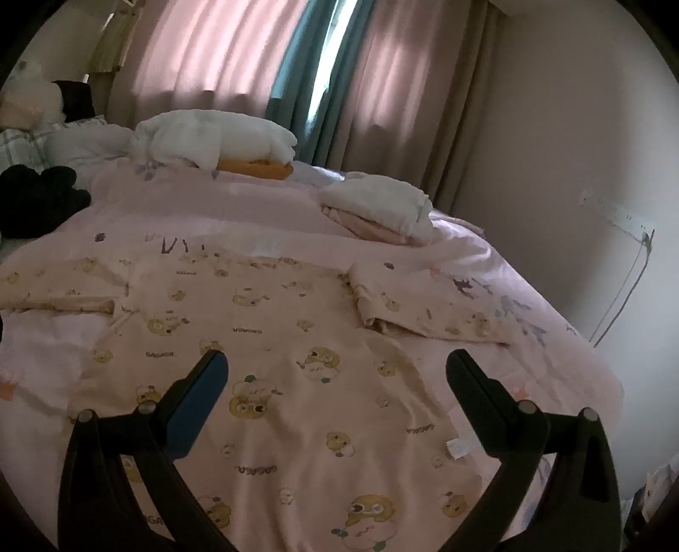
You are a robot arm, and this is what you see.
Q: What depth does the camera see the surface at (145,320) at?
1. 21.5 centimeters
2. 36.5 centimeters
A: 1. 21.5 centimeters
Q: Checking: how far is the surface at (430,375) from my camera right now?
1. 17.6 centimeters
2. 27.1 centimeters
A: 2. 27.1 centimeters
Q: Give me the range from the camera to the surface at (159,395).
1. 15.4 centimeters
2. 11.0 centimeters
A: 1. 15.4 centimeters
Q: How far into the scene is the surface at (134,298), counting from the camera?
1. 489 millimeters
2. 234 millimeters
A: 2. 234 millimeters
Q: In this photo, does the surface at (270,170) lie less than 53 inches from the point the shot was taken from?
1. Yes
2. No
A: 1. Yes
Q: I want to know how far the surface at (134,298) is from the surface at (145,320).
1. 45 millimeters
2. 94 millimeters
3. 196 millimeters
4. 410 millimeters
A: 1. 45 millimeters
